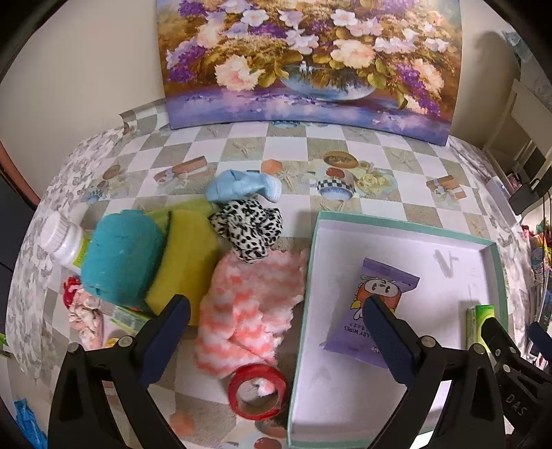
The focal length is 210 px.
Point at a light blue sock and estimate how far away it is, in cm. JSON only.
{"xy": [243, 187], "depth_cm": 18.3}
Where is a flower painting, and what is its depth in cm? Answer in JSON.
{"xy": [311, 62], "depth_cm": 26.1}
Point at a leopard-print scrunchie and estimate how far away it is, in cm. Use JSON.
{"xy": [247, 226], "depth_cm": 17.1}
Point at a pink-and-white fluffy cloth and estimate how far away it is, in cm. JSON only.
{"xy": [248, 311], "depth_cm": 17.2}
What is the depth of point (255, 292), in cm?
19.4
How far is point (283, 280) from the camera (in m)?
0.21
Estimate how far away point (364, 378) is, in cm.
15.7
